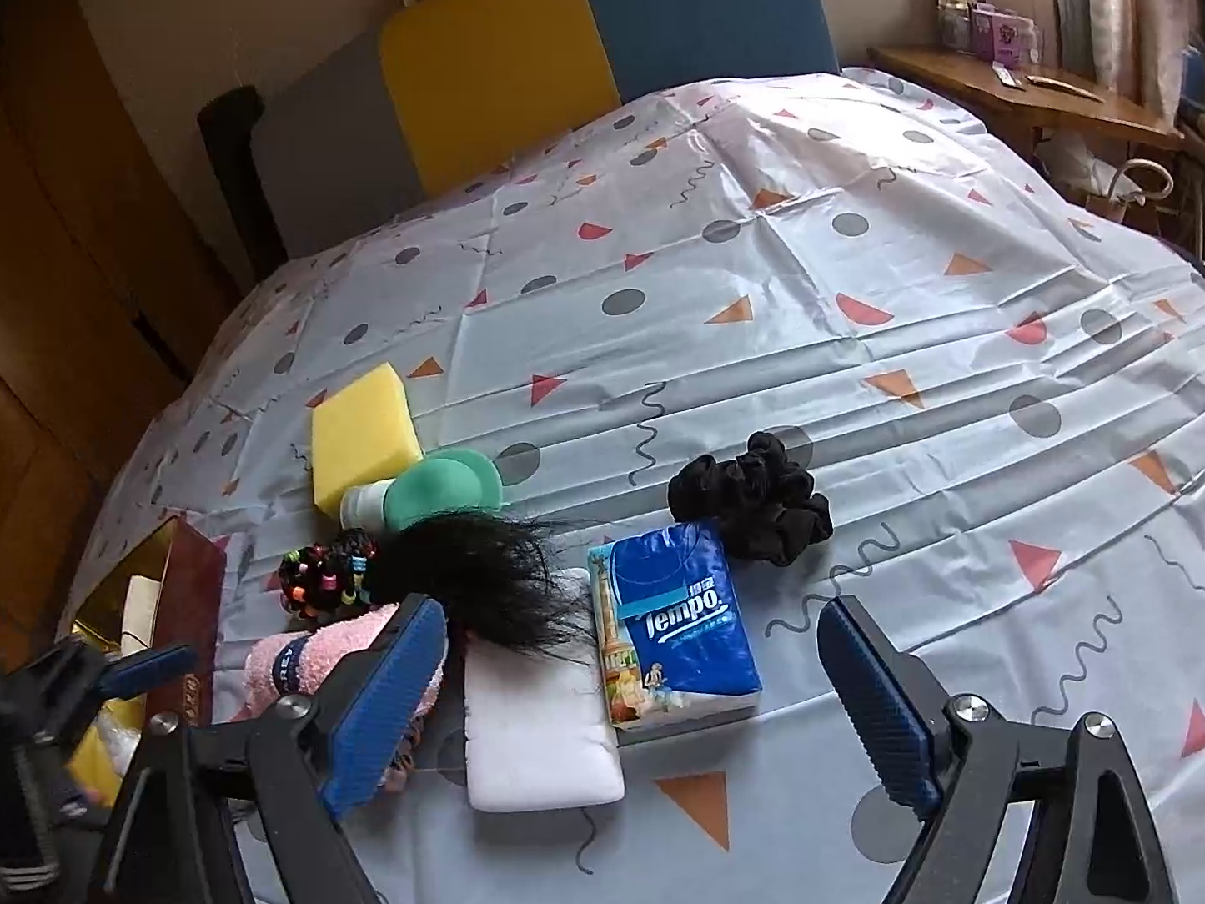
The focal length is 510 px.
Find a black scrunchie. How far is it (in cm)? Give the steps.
Location: (750, 494)
Edge pixels: (720, 461), (787, 565)
Span in pixels = √((787 − 720)² + (565 − 461)²) = 124 px
True span ≈ 4.9 cm
Distance from the camera = focal length × true span ÷ span in pixels = 510 × 4.9 ÷ 124 = 20.2 cm
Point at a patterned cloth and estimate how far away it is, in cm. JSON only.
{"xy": [885, 308], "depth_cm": 27.3}
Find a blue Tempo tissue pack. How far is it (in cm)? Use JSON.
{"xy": [675, 624], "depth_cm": 17.2}
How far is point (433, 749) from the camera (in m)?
0.18
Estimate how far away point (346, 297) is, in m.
0.50
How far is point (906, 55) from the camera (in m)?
0.68
